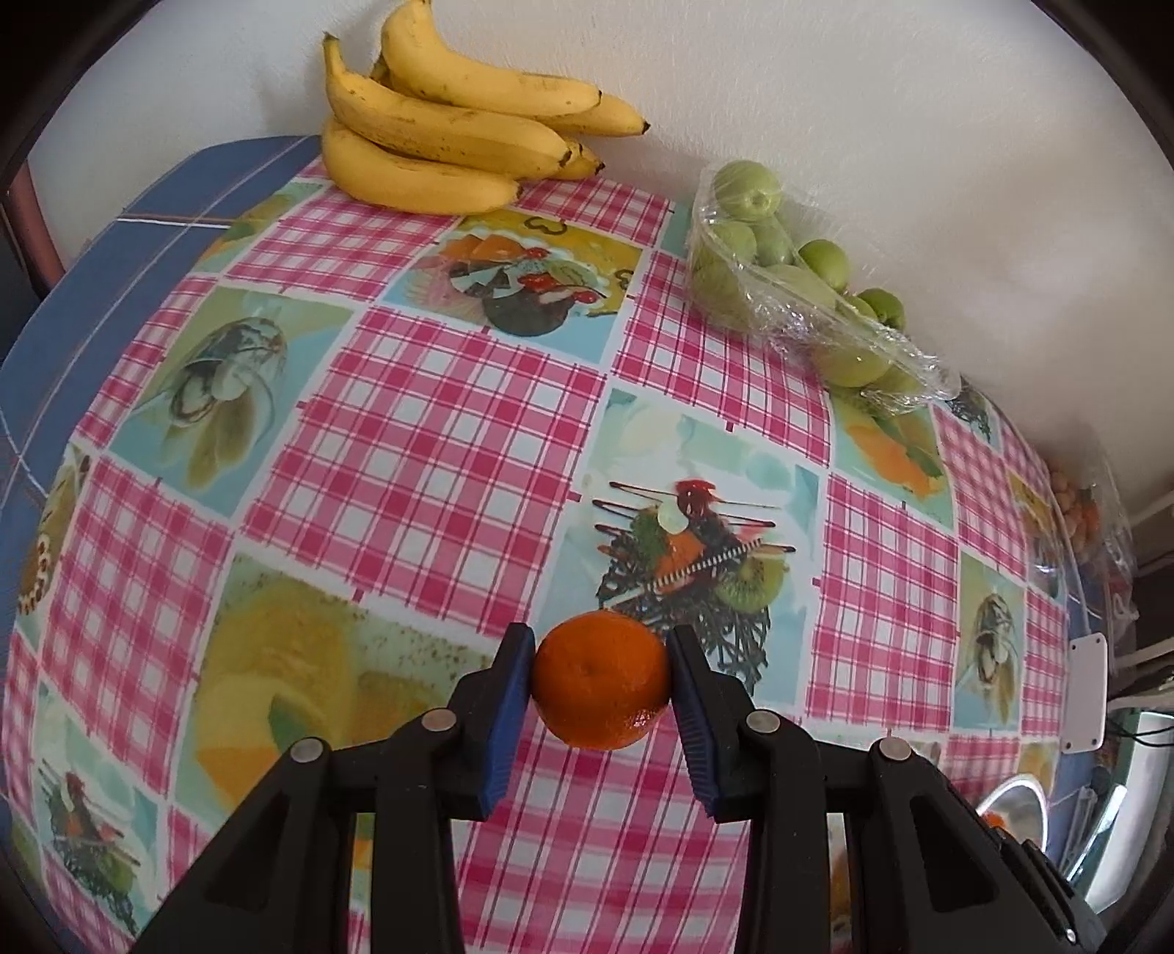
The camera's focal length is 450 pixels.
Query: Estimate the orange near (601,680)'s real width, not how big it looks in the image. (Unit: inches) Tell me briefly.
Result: Probably around 1.4 inches.
